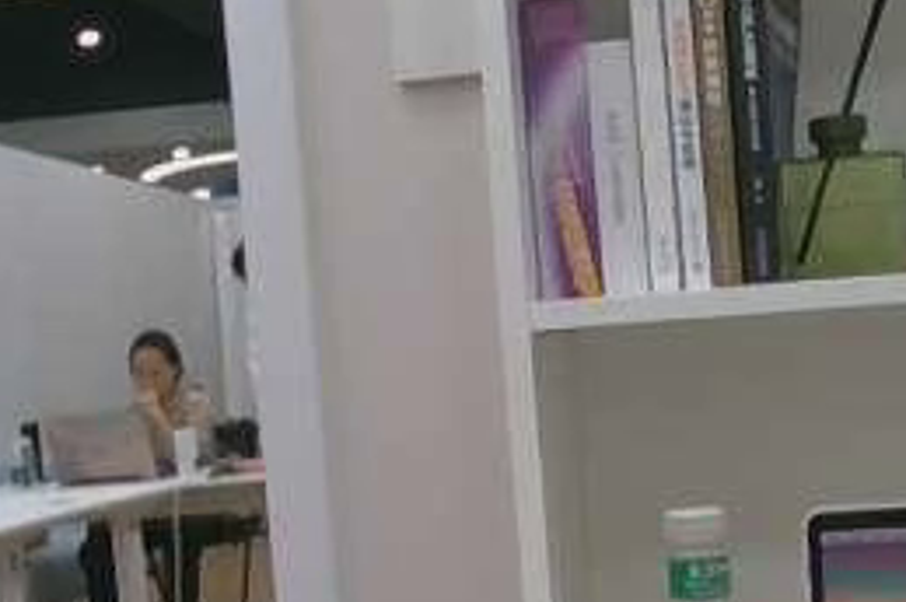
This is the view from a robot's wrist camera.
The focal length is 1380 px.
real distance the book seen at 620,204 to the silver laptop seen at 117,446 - 426.3 centimetres
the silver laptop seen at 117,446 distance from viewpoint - 481.2 centimetres
